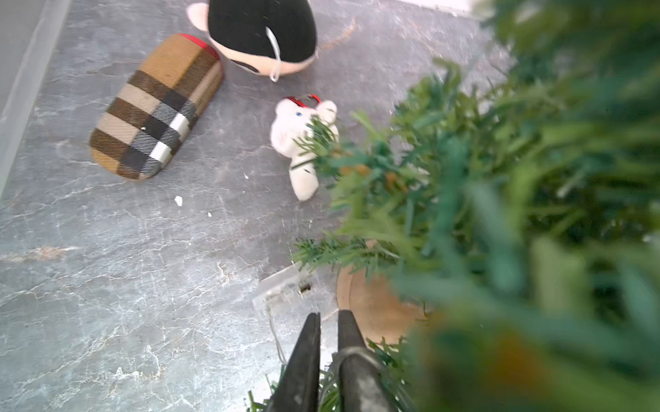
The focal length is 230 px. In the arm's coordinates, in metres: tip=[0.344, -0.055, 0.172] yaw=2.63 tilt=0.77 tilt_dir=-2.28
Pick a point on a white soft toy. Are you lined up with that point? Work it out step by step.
White soft toy: pixel (289, 129)
Spot straight below the gripper: (300, 292)
Offset right in the image ≈ -0.020 m
Offset up in the image ≈ 0.153 m
Image right, in the arm's axes = (cos(yaw), sin(yaw)) = (cos(2.63), sin(2.63)) = (-0.872, 0.490)
Image up, in the arm's axes = (-sin(yaw), cos(yaw)) = (-0.490, -0.872)
Move = offset right × image right + offset up × image up = -0.020 × (-0.872, 0.490) + 0.153 × (-0.490, -0.872) = (-0.058, -0.143) m
New position = tip + move = (0.344, -0.055) + (-0.058, -0.143) = (0.286, -0.198) m
Distance to move = √((-0.058)² + (-0.143)²) = 0.154 m
Lined up (within 0.02 m)? 0.154 ≥ 0.02, so no
